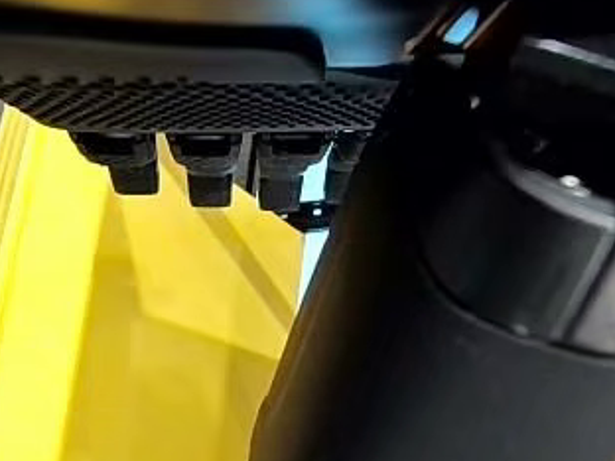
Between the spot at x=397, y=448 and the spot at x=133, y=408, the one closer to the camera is the spot at x=397, y=448.
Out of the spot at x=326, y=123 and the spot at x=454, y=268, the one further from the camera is the spot at x=326, y=123.
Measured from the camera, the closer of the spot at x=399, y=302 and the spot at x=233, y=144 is the spot at x=399, y=302.
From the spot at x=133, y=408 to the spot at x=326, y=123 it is 47.6 centimeters.
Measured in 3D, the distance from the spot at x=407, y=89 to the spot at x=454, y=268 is 2.2 centimeters.
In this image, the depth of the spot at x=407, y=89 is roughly 7.1 centimeters.
